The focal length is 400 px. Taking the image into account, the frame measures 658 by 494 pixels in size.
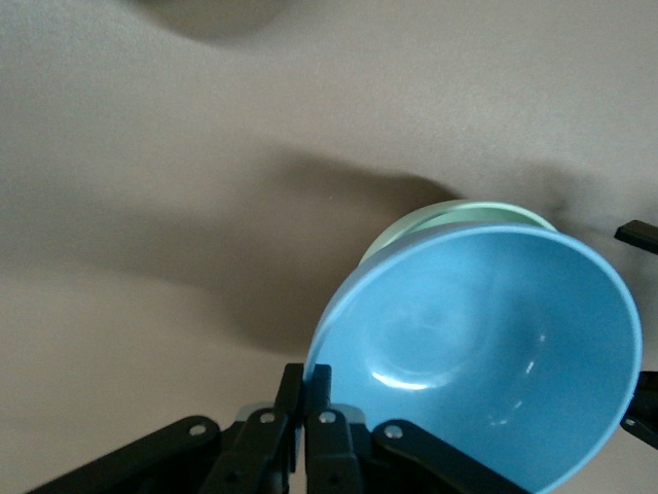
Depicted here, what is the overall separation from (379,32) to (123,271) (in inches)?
7.93

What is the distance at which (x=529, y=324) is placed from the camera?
7.29 inches

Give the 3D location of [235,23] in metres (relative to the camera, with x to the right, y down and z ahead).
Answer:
(-0.049, -0.116, 0.202)

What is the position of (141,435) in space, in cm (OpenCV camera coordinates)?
(-13.8, 13.3, 28.5)

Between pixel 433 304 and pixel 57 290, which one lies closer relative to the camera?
pixel 433 304

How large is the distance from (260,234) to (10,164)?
137mm

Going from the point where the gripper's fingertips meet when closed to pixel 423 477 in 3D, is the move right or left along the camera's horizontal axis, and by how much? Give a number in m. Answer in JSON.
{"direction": "right", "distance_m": 0.032}

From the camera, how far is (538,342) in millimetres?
185

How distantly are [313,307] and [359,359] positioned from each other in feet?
0.267

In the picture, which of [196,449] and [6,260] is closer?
[196,449]

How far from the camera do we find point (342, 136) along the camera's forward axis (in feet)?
0.751

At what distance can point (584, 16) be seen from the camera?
0.223 metres

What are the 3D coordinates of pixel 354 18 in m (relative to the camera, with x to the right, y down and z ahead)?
(0.012, -0.123, 0.208)

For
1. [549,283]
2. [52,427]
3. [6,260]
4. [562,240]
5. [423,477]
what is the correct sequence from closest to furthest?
[423,477] → [562,240] → [549,283] → [6,260] → [52,427]

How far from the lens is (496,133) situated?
24.0 cm

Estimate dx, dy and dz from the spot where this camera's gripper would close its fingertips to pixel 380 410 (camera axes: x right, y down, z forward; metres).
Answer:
(0.034, 0.014, 0.027)

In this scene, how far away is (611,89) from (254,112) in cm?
21.4

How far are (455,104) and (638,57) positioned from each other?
114mm

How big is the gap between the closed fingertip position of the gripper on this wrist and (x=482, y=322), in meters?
0.092

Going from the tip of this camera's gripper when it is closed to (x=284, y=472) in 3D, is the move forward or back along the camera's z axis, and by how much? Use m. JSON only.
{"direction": "back", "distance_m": 0.047}

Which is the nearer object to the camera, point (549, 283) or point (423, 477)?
point (423, 477)

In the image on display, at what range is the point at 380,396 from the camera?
19.4 cm

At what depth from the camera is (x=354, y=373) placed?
0.616ft

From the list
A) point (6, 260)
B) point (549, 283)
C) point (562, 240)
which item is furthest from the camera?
point (6, 260)

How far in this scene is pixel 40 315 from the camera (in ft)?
0.801

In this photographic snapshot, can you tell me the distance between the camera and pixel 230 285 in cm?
25.2

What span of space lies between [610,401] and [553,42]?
19.2 centimetres
